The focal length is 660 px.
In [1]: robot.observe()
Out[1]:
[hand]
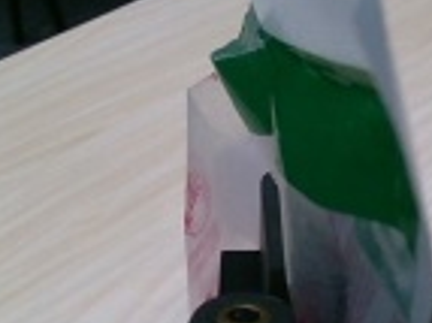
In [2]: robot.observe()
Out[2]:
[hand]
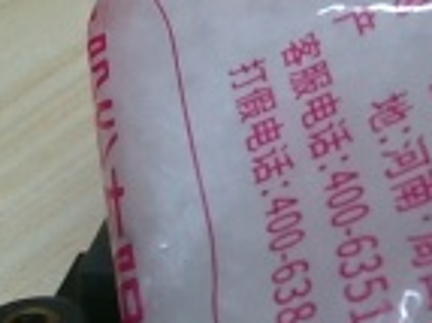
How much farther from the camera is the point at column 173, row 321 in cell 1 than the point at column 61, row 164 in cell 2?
0.189 meters
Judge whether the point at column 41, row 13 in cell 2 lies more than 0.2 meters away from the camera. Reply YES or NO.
NO
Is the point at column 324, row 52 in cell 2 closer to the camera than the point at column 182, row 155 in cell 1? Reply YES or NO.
YES
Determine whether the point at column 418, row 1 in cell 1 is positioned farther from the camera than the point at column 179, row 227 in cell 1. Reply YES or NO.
YES
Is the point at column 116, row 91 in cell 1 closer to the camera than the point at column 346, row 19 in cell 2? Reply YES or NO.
NO
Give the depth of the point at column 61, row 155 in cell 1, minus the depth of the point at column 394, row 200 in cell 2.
0.344 meters
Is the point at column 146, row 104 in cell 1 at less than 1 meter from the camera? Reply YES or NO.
YES
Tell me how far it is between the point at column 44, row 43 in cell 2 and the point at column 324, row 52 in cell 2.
about 0.090 meters
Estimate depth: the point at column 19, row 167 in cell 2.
about 0.131 meters
